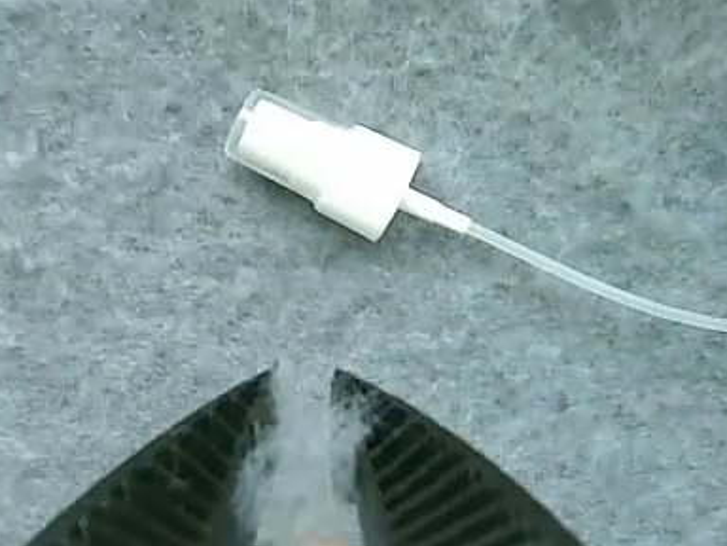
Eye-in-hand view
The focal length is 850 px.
<question>Calculate the distance from point (353, 6) to point (16, 342). [centimetres] Answer in JSON.</question>
<answer>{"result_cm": 12}</answer>
<question>How much distance lies between point (207, 495) and point (604, 433), point to point? [centimetres] Answer in JSON.</question>
<answer>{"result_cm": 15}</answer>
<question>What distance separates point (353, 6) from the camera? [centimetres] Answer in JSON.</question>
<answer>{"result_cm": 20}</answer>
<question>Compare the depth of point (207, 495) and point (16, 342); which is closer to the camera? Answer in JSON.</question>
<answer>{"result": "point (207, 495)"}</answer>
<question>Say whether point (241, 116) is located less than 40 cm from the camera that shot this. Answer in JSON.</question>
<answer>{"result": true}</answer>
<question>how far is it point (241, 116) to point (211, 268)
[centimetres] Answer in JSON.</question>
<answer>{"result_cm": 4}</answer>
<question>What's the camera depth reading for point (720, 296)? [centimetres] Answer in JSON.</question>
<answer>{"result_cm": 22}</answer>
<question>Is point (211, 268) in excess of 9 cm from the lens? Answer in JSON.</question>
<answer>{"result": true}</answer>
